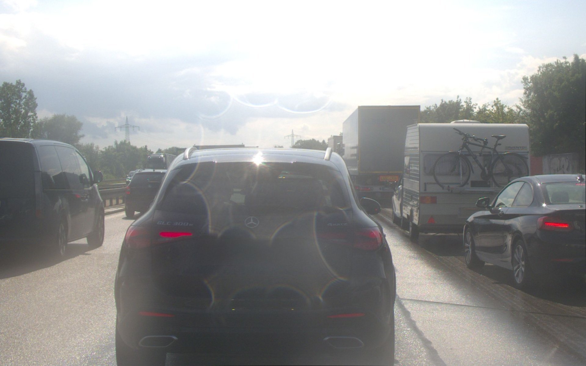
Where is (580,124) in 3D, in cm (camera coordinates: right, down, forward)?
(1794, -337, 6488)

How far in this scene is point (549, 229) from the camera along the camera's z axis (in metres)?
12.3

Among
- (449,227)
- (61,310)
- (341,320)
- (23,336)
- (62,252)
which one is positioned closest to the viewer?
(341,320)

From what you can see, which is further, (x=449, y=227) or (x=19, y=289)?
(x=449, y=227)

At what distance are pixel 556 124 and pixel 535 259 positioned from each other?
55399 mm

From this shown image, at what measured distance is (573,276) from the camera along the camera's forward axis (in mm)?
12027

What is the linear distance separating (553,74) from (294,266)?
6541 cm

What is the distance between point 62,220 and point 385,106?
27850mm

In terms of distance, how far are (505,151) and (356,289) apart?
13.9 metres

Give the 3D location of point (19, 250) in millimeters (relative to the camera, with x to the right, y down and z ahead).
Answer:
(-4043, 1047, 15551)

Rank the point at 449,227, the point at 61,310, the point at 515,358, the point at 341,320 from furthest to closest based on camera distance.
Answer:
the point at 449,227 → the point at 61,310 → the point at 515,358 → the point at 341,320

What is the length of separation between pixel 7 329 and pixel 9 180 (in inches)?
237

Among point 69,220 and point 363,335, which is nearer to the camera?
point 363,335

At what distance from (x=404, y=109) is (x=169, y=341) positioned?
36834 mm

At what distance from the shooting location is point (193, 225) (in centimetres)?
637

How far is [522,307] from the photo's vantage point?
11.7 metres

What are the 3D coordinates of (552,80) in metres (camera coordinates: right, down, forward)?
(17.51, -6.55, 70.10)

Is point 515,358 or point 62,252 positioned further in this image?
point 62,252

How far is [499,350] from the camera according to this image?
344 inches

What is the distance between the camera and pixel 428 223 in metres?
19.9

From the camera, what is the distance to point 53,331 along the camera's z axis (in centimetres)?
964

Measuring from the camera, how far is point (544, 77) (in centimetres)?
6969

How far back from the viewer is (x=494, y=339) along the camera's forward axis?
9492mm
